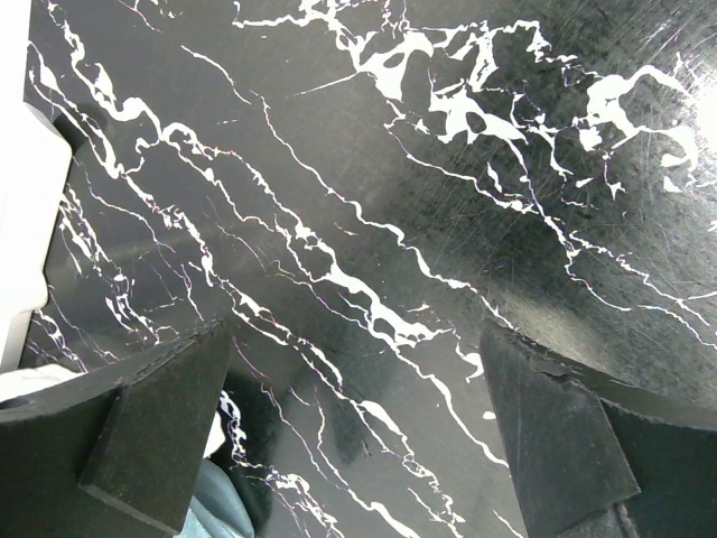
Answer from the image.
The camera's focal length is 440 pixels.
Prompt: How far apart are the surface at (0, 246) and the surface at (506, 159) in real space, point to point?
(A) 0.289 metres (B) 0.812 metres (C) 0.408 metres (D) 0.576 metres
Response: (C)

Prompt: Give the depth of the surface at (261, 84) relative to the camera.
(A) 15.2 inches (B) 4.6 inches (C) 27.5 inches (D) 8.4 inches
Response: (D)

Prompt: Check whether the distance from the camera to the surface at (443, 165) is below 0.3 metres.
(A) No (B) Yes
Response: (B)

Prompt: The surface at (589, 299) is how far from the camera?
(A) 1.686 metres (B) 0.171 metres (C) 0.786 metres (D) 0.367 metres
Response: (B)

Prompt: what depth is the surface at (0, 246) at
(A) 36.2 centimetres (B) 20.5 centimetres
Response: (A)

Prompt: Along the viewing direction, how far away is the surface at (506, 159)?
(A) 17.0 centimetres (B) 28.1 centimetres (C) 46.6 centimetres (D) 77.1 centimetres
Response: (A)

